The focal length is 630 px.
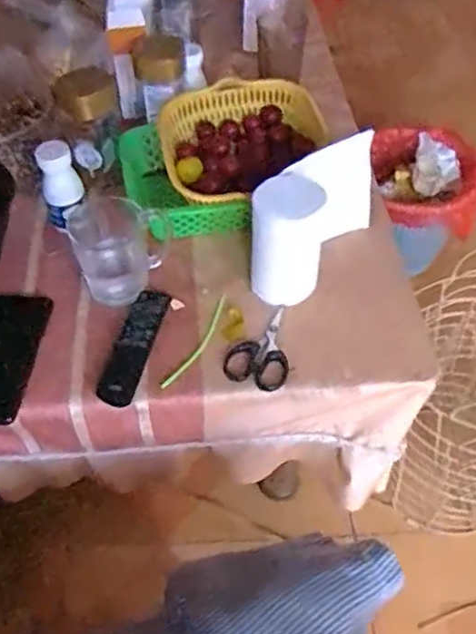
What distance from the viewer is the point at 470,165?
1.18m

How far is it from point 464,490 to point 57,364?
54.8 centimetres

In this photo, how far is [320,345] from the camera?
647 millimetres

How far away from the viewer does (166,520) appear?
1004mm

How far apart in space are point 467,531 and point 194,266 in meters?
0.60

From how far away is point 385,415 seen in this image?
0.67 meters

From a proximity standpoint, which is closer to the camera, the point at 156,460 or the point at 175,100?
the point at 156,460

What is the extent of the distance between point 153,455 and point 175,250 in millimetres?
243

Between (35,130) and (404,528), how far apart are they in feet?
2.61

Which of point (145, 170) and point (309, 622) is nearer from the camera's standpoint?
point (309, 622)

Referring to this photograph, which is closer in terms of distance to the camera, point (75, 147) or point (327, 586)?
point (327, 586)

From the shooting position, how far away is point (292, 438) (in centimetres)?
70.0

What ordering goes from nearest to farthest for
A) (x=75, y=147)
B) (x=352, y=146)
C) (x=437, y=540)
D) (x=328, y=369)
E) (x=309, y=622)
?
(x=309, y=622) < (x=328, y=369) < (x=352, y=146) < (x=75, y=147) < (x=437, y=540)

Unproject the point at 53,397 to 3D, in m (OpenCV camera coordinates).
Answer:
(-0.187, 0.082, 0.623)

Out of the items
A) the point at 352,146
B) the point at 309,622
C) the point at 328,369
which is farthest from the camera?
the point at 352,146

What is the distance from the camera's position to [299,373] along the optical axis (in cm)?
63.8

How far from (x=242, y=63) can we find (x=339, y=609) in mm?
847

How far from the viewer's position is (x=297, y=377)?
25.09 inches

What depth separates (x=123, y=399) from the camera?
24.23 inches

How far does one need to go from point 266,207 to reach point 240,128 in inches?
9.00

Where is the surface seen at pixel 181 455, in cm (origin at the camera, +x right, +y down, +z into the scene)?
(-6.6, 15.9, 71.4)

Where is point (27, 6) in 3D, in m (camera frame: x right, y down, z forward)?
(-0.330, -0.487, 0.977)

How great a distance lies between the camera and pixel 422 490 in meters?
0.89
